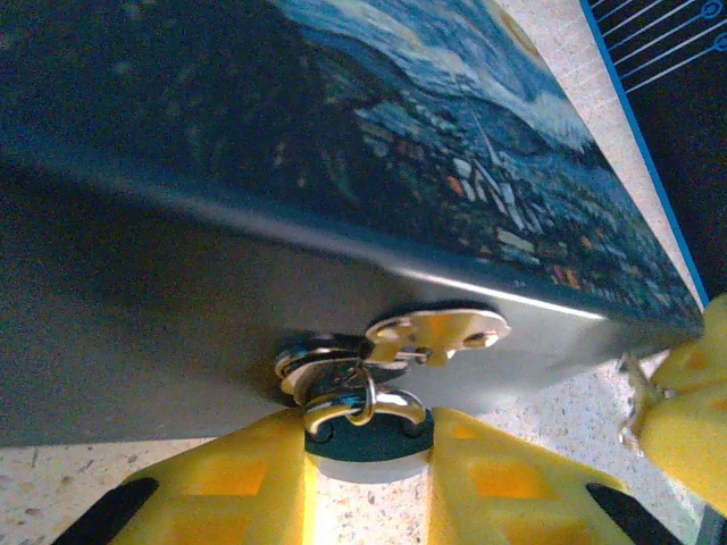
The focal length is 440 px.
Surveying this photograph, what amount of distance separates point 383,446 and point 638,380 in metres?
0.063

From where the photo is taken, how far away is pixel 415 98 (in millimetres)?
68

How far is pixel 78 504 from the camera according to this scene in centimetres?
10.5

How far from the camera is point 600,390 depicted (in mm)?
284

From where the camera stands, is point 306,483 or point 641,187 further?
point 641,187

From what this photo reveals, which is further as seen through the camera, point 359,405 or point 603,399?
point 603,399

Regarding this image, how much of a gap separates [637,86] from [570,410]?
0.454 meters

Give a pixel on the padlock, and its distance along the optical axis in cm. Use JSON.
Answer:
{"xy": [360, 438], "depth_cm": 7.9}

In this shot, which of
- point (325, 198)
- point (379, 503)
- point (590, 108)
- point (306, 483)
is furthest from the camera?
point (590, 108)

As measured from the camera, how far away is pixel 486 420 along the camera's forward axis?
0.675 ft

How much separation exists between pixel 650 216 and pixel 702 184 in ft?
0.440

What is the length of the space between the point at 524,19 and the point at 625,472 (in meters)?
0.349

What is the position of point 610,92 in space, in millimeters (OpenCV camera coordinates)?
(263, -191, 465)

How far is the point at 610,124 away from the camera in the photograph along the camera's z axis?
43.8 cm

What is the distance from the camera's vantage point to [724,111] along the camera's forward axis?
0.477 metres

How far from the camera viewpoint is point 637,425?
0.325ft

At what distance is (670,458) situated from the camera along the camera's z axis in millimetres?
95

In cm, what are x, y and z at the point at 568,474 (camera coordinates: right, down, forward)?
(3.0, 3.0, 6.4)
